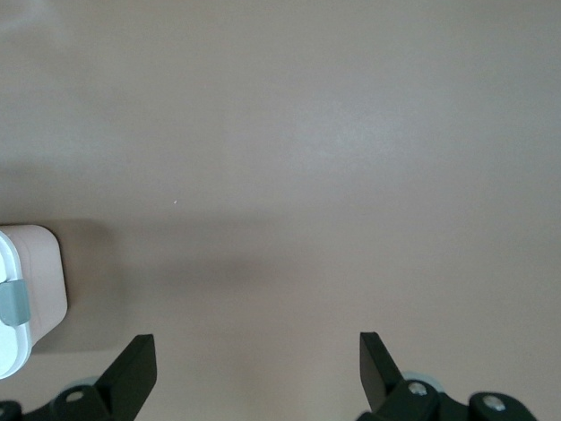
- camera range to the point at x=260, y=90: 24 in
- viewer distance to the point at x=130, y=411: 5 in
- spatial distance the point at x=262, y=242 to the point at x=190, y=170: 7 in
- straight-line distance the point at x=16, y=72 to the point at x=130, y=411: 28 in
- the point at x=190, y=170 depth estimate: 24 in
